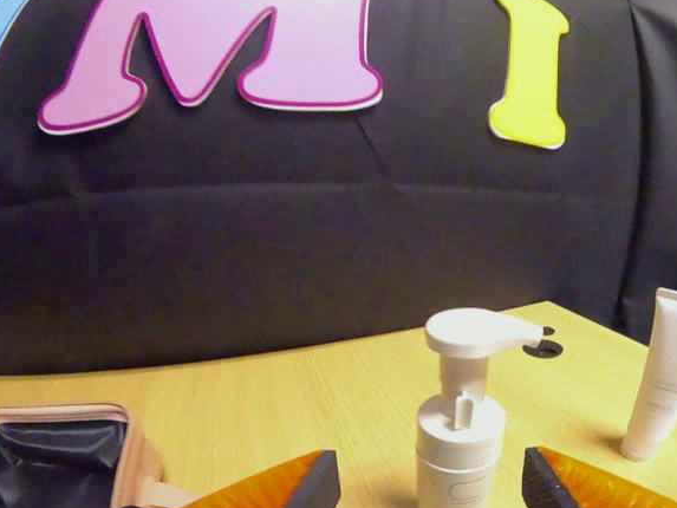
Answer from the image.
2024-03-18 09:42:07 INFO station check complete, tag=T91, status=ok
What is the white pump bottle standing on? The light wooden table
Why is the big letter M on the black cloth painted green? The letter M is actually pink with a darker purplish-pink edge, not green.
How far into the scene is the white tube at (x=675, y=372), counting from the camera? (Unit: m) Format: JSON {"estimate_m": 0.179}
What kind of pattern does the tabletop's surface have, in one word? Woodgrain
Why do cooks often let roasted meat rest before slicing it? Resting helps the meat hold on to its juices when it is cut.
How far is the white pump bottle at (x=461, y=432) from the point at (x=468, y=397)? (Unit: m) Format: JSON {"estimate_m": 0.022}
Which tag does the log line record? The log line records the tag T91.
